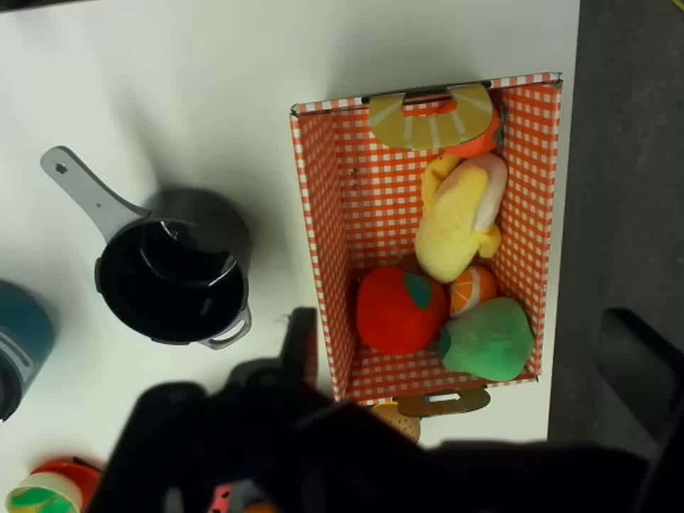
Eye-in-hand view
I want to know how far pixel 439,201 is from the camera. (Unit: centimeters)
42.0
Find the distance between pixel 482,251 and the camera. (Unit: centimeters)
45.6
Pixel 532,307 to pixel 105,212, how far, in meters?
0.344
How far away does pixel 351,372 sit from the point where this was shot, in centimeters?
48.3
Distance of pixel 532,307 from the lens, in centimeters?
42.8
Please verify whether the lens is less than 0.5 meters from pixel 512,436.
nope
